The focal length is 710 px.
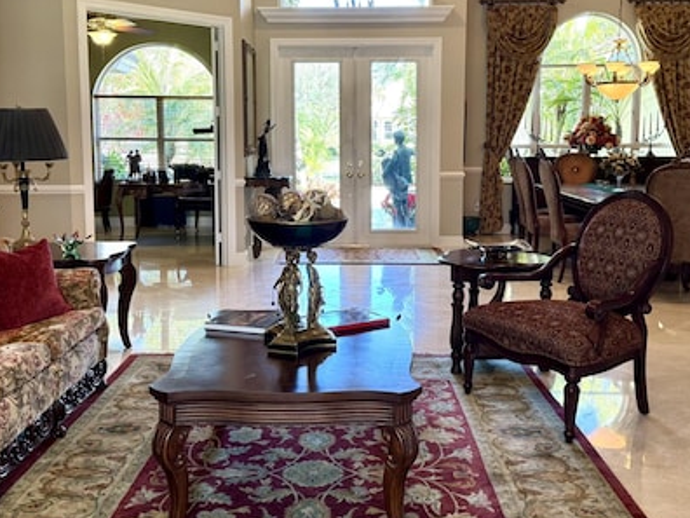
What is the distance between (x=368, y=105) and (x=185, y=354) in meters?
5.87

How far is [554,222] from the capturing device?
642 centimetres

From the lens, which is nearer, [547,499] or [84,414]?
[547,499]

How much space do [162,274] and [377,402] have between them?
16.0ft

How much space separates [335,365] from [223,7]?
4983mm

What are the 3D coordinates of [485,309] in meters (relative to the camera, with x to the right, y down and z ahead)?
(0.72, 0.25, 3.66)

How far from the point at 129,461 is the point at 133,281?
1861 mm

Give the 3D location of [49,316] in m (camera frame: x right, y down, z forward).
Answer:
(-1.42, 0.27, 3.45)

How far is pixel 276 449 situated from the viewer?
10.3 feet

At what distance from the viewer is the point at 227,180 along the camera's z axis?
7002mm

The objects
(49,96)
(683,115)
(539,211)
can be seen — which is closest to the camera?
(49,96)

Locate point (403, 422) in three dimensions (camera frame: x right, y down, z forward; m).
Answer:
(0.19, 0.54, 2.42)

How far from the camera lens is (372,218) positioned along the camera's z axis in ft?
27.7

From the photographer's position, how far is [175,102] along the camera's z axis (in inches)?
415

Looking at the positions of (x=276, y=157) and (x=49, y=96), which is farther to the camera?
(x=276, y=157)

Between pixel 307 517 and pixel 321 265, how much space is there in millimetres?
4601

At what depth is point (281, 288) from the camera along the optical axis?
284 centimetres

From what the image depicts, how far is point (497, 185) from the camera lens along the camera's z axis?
930 cm

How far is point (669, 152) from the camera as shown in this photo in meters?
9.51

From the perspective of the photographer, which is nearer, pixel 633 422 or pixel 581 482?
pixel 581 482

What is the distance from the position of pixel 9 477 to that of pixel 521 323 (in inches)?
90.2

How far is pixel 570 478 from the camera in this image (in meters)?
2.88

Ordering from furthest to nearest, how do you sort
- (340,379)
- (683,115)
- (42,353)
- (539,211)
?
(683,115), (539,211), (42,353), (340,379)
